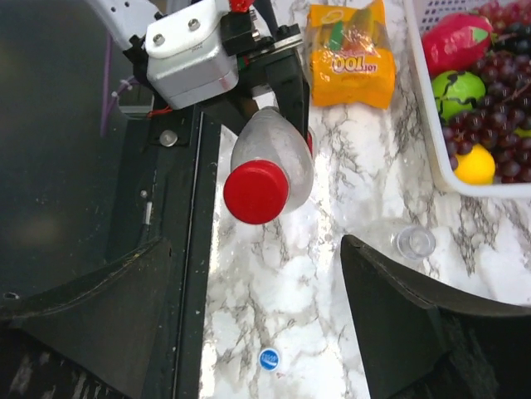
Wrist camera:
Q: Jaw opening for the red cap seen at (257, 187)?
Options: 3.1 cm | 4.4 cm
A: 3.1 cm
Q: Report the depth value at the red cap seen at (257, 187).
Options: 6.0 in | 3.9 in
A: 6.0 in
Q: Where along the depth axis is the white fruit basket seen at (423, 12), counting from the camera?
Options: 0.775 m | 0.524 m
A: 0.524 m
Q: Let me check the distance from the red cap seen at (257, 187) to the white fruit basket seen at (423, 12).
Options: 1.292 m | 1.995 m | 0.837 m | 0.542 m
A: 0.542 m
